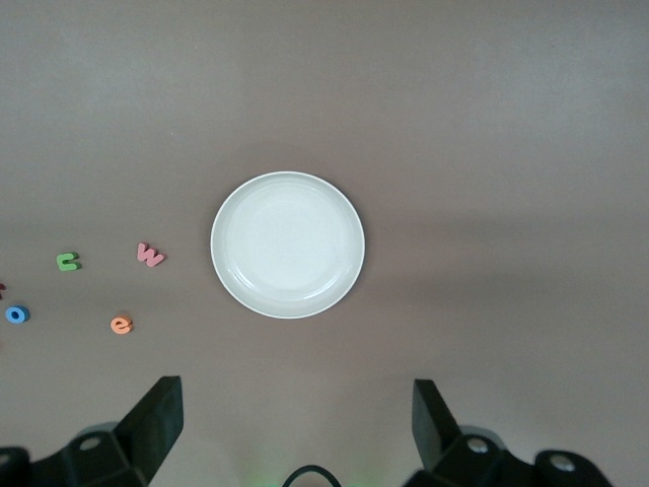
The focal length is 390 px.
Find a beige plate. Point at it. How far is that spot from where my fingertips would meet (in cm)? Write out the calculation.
Where the fingertips would meet: pixel (301, 388), depth ≈ 16.4 cm
Beige plate: pixel (287, 244), depth ≈ 52.4 cm
Ahead = object depth - fingertip depth = 52.4 - 16.4 = 36.0 cm
Right of the fingertips ≈ -4.2 cm
Down from the fingertips ≈ -6.1 cm
Total distance = sqrt(ahead^2 + right^2 + down^2) = sqrt(36.0^2 + (-4.2)^2 + (-6.1)^2) = 36.8 cm
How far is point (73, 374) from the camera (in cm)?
57.8
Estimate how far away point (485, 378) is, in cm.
59.1
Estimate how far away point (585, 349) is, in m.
0.580
